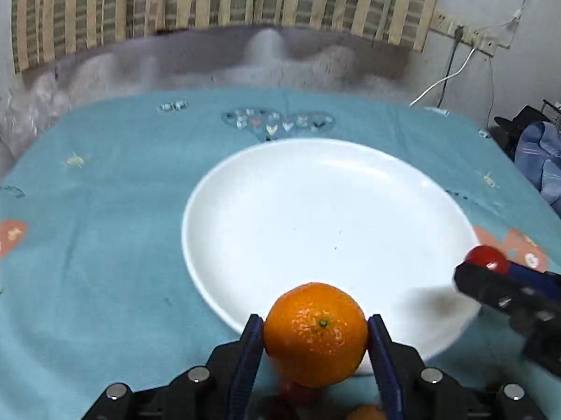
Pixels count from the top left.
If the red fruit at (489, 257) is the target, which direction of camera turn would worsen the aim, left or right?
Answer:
Left.
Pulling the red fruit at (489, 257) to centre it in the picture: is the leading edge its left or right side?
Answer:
Left.
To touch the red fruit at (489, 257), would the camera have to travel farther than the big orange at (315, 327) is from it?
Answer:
Yes.
